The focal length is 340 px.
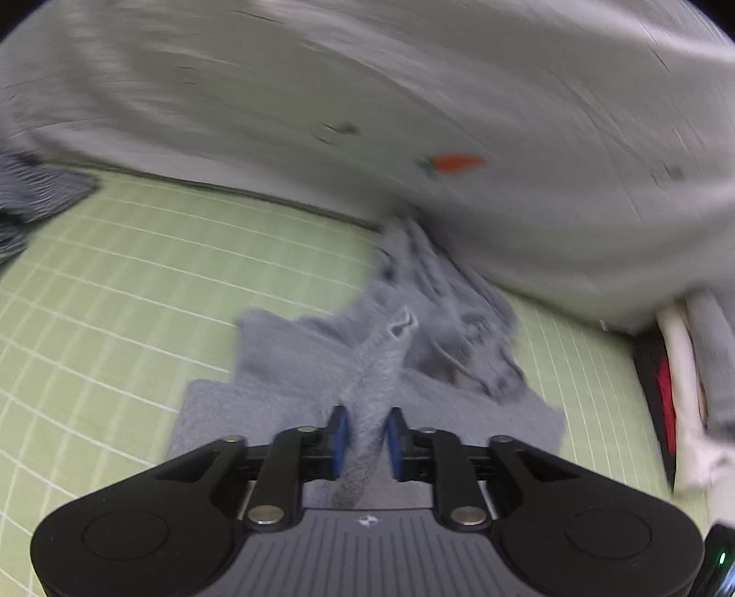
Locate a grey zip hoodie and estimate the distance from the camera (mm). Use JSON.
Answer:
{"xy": [294, 358], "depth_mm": 268}

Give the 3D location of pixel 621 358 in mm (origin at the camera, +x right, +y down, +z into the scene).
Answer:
(481, 52, 525)

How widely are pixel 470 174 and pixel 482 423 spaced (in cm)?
26.2

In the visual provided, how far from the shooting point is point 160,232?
0.330 m

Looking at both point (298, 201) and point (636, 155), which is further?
point (298, 201)

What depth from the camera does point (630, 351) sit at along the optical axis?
559 millimetres

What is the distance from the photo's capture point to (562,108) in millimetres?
249

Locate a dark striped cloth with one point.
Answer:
(28, 202)

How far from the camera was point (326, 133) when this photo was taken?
1.076ft

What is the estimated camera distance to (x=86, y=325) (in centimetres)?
23.3

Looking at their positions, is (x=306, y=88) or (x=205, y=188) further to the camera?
(x=205, y=188)

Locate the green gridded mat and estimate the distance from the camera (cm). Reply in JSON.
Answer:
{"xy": [138, 276], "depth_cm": 28.5}

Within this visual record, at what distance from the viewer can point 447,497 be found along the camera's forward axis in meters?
0.066

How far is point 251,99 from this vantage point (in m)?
0.299

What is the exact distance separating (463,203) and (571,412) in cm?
29.7

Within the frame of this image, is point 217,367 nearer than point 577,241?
Yes

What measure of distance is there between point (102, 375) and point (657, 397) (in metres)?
0.774

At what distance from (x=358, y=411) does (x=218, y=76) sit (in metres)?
0.382

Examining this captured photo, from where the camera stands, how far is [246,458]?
87 millimetres

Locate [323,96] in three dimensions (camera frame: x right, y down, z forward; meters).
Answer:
(-0.048, -0.240, 0.288)
